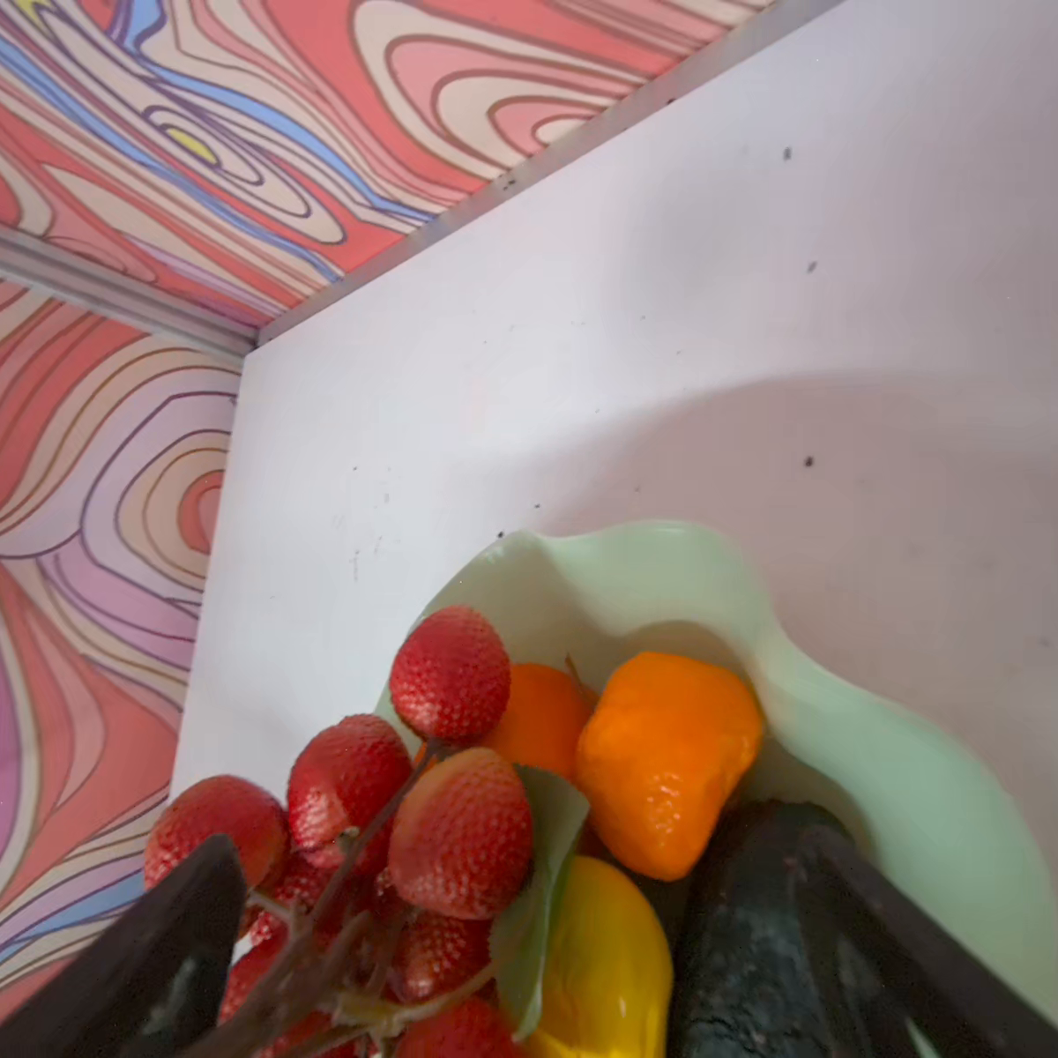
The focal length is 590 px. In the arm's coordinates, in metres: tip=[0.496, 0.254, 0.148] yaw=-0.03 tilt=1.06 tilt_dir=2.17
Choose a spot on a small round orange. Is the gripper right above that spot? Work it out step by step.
Small round orange: at (669, 743)
Where the gripper would land: (754, 811)
Offset right in the picture ≈ -0.014 m
Offset up in the picture ≈ 0.016 m
Picture right, in the arm's axes = (cos(yaw), sin(yaw)) = (cos(-0.03), sin(-0.03)) = (1.000, -0.030)
Picture up, in the arm's axes = (-sin(yaw), cos(yaw)) = (0.030, 1.000)
Move = offset right · picture right + offset up · picture up = -0.014 · (1.000, -0.030) + 0.016 · (0.030, 1.000) = (-0.014, 0.016) m
Goal = tip + move = (0.496, 0.254) + (-0.014, 0.016) = (0.482, 0.270) m
Length of the move = √((-0.014)² + 0.016²) = 0.021 m
Lined up (within 0.02 m)? 0.021 ≥ 0.02, so no
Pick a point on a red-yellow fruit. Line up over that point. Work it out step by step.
Red-yellow fruit: at (434, 875)
Where the gripper would land: (754, 811)
Offset right in the picture ≈ -0.047 m
Offset up in the picture ≈ -0.010 m
Picture right, in the arm's axes = (cos(yaw), sin(yaw)) = (cos(-0.03), sin(-0.03)) = (1.000, -0.030)
Picture up, in the arm's axes = (-sin(yaw), cos(yaw)) = (0.030, 1.000)
Move = offset right · picture right + offset up · picture up = -0.047 · (1.000, -0.030) + (-0.010) · (0.030, 1.000) = (-0.047, -0.009) m
Goal = tip + move = (0.496, 0.254) + (-0.047, -0.009) = (0.449, 0.245) m
Length of the move = √((-0.047)² + (-0.009)²) = 0.048 m
Lined up before the move (within 0.02 m)? 0.048 ≥ 0.02, so no
